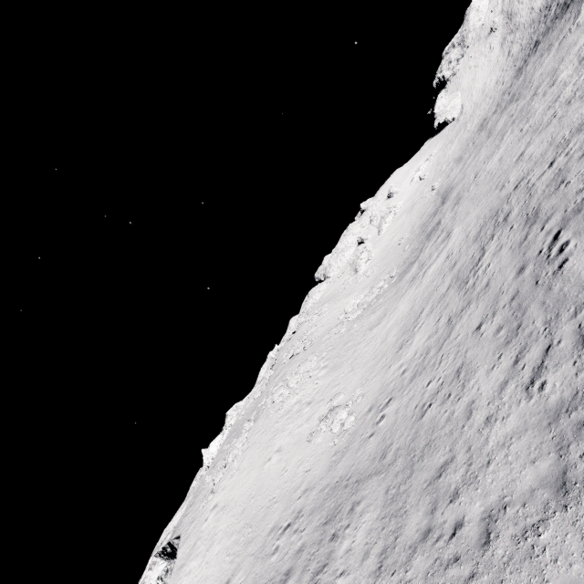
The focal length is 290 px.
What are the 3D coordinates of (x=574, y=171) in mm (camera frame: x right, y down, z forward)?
(13949, -5972, 14422)

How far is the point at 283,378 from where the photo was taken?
123ft

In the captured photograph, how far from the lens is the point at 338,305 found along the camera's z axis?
162 feet

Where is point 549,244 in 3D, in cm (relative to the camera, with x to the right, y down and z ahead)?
(1097, -204, 1242)

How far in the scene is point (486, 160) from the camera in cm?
3444

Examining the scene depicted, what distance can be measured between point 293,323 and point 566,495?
61961 millimetres

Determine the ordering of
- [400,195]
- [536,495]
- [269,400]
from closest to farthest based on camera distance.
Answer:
1. [536,495]
2. [269,400]
3. [400,195]

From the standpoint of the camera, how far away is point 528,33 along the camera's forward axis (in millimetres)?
58219

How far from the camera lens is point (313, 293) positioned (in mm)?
76812

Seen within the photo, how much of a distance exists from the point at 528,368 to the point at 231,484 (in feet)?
89.0

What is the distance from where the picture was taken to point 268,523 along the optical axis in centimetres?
1822

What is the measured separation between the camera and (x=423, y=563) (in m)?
7.98

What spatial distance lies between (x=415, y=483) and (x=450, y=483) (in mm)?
1765

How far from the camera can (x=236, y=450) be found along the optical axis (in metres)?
31.4

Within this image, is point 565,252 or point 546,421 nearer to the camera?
point 546,421

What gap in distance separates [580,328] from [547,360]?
1.28 metres

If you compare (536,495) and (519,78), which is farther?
(519,78)

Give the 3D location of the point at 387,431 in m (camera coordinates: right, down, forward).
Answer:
(4.82, 7.03, 14.75)

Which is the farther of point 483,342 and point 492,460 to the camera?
point 483,342

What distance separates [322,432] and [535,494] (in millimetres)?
15639

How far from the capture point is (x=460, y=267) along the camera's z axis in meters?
20.4

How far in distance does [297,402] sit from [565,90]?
37.2 m

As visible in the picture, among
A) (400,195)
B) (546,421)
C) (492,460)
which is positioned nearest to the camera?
(546,421)
